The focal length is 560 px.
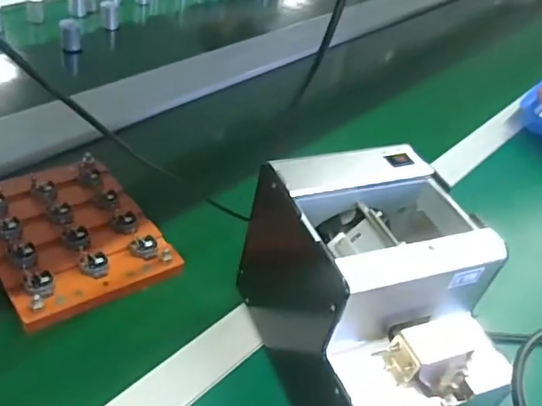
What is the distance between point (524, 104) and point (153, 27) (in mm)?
800

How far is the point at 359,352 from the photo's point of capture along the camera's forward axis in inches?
14.60

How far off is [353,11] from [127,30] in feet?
2.386

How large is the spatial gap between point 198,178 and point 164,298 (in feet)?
2.481

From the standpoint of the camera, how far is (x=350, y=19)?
5.436ft

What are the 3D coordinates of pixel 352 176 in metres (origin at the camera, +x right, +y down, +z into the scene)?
(0.058, -0.019, 0.412)

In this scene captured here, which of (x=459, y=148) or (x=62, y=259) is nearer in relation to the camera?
(x=62, y=259)

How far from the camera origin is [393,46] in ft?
7.006

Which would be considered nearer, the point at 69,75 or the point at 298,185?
the point at 298,185

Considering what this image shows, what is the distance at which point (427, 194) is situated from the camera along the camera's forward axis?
0.427 metres

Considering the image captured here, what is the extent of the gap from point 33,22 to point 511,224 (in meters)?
0.765

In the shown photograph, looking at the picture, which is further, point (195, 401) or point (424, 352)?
point (195, 401)

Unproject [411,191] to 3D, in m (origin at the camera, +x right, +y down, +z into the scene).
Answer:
(0.106, -0.008, 0.437)

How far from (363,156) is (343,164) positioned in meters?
0.018

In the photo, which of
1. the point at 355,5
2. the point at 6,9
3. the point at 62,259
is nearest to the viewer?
the point at 62,259

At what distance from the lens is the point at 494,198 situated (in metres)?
0.763

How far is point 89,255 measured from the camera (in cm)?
48.8

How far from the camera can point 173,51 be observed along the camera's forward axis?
1.356m

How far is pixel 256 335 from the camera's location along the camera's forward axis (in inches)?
17.82

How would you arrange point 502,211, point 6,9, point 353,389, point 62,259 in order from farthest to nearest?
point 6,9 > point 502,211 > point 62,259 > point 353,389

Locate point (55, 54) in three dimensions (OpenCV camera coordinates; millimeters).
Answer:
(-354, -244, 906)

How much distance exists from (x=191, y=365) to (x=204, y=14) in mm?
1098

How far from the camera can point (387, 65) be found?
2.163m
